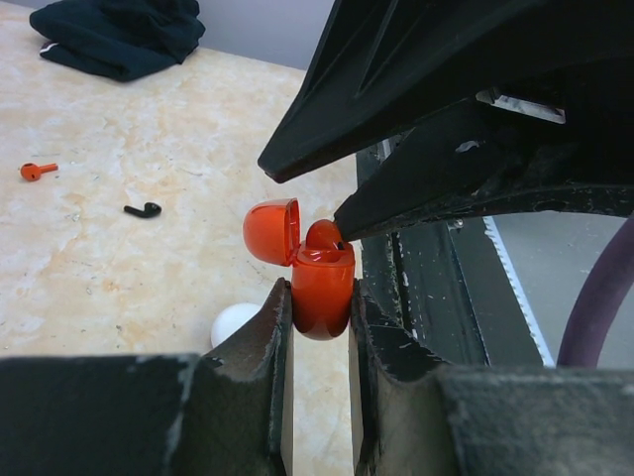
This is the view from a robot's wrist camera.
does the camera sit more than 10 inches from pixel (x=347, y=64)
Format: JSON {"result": false}
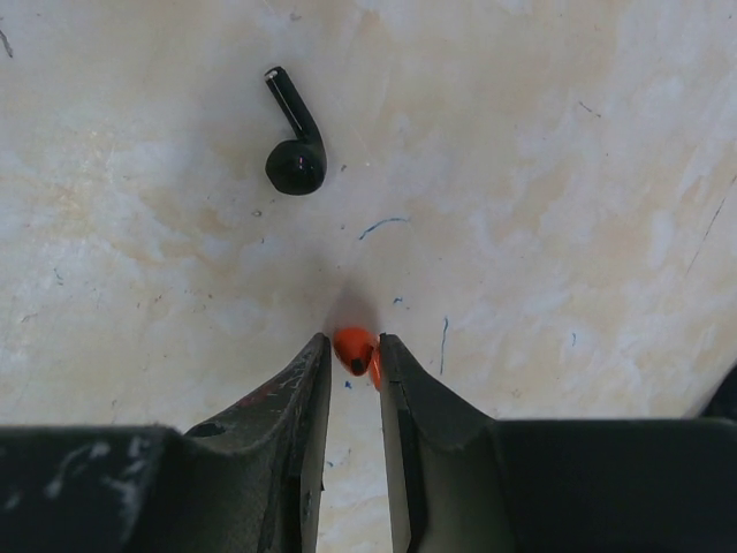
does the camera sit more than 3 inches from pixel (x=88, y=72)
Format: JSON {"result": true}
